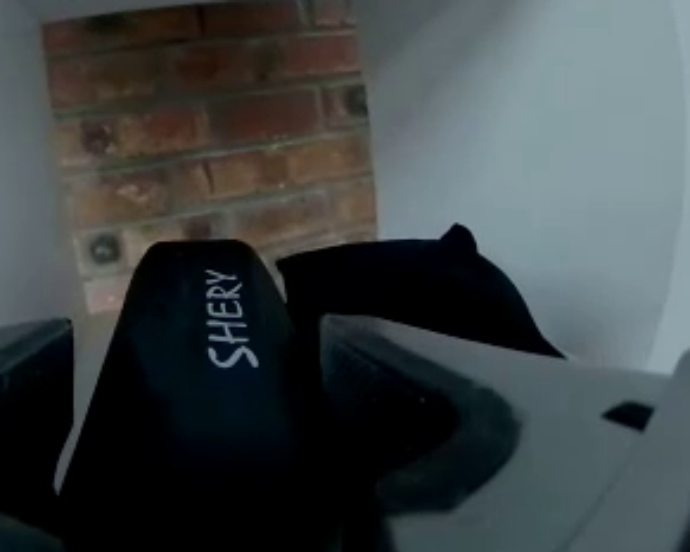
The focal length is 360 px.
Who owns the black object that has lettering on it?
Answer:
The photo cannot tell.
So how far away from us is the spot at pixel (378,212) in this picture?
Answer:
About 326 millimeters.
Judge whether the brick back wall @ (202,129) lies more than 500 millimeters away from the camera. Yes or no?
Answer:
No.
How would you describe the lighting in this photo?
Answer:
Rather dim.
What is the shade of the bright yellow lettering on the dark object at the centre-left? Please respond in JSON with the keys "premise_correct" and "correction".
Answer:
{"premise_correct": false, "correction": "The lettering is not bright yellow; it is white or light grey."}
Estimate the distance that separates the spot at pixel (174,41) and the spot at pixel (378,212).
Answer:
About 249 millimeters.
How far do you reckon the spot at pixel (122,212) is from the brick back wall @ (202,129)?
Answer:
About 116 millimeters.
